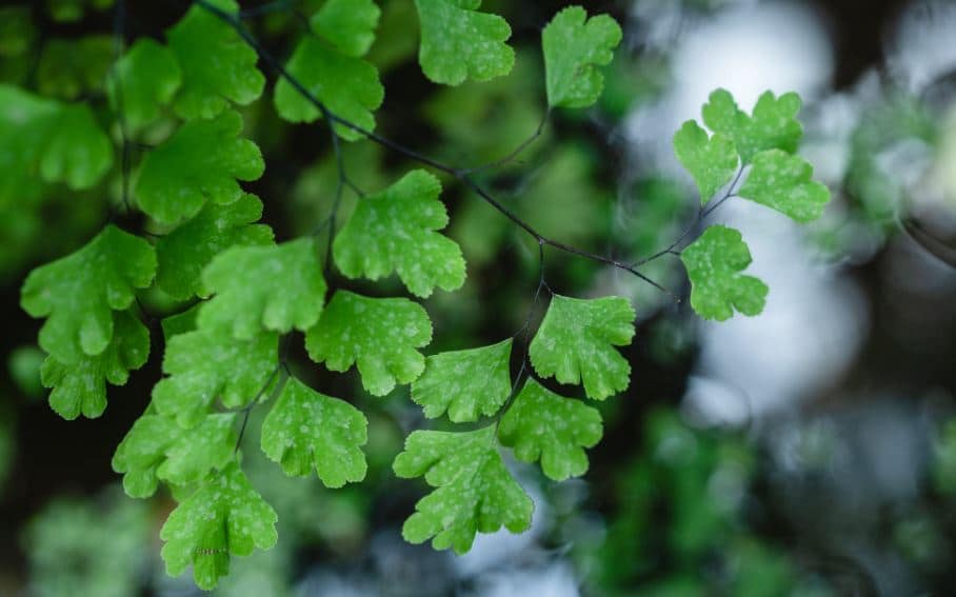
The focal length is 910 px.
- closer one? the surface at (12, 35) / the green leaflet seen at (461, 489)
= green leaflet seen at (461, 489)
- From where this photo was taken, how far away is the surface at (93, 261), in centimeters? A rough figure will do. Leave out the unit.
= 10
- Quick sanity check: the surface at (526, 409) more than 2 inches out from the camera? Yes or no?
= yes
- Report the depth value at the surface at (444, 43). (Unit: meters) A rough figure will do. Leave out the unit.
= 0.10
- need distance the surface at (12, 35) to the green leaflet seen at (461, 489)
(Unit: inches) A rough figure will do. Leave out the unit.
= 4
